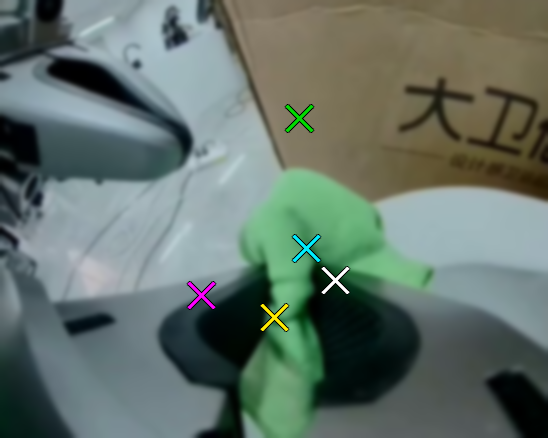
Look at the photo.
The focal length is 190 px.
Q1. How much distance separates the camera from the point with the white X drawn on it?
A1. 0.093 metres

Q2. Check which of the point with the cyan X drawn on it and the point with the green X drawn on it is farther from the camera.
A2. the point with the green X drawn on it

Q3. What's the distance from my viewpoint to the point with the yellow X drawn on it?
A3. 0.111 metres

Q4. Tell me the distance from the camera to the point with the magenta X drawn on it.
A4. 0.079 metres

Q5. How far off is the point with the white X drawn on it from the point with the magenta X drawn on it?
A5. 0.063 metres

